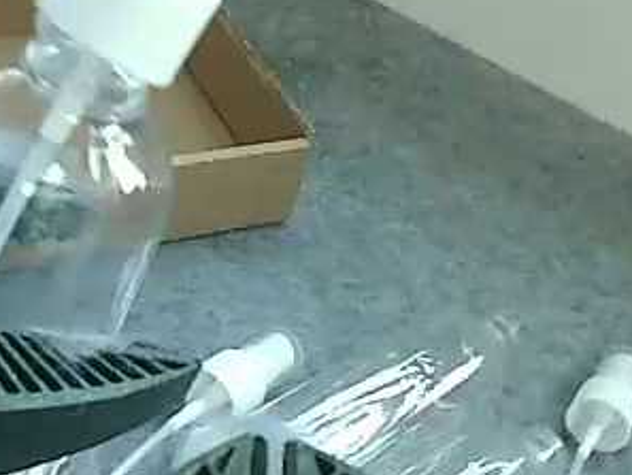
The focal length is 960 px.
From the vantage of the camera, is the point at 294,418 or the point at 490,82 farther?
the point at 490,82

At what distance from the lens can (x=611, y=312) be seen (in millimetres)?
396

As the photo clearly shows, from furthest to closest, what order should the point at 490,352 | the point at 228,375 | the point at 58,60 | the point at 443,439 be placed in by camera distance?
the point at 490,352 → the point at 443,439 → the point at 228,375 → the point at 58,60

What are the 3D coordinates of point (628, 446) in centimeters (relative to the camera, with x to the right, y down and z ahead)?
(11.3, 7.5, 34.2)

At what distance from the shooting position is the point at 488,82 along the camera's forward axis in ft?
1.679

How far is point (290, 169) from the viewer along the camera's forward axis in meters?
0.368

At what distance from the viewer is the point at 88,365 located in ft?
0.534

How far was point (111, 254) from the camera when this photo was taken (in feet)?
0.535

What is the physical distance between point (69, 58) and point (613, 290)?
12.23 inches

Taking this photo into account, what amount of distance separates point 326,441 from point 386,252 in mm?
103

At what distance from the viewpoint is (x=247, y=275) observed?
367 millimetres

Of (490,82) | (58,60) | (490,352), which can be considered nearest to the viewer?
(58,60)

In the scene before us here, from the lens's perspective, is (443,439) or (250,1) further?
(250,1)

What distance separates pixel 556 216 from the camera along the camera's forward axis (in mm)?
437

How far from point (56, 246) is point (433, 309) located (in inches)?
9.31

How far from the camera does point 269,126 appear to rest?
396mm

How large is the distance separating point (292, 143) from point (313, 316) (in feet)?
0.215

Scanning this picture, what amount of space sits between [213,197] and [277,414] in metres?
0.087

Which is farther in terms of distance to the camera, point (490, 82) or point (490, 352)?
point (490, 82)

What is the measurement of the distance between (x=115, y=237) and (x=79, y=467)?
0.152 meters

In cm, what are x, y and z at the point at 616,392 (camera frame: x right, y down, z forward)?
(10.6, 5.5, 33.3)

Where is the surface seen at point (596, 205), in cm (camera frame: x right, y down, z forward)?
(13.2, -1.5, 44.9)

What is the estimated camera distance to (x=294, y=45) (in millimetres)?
499
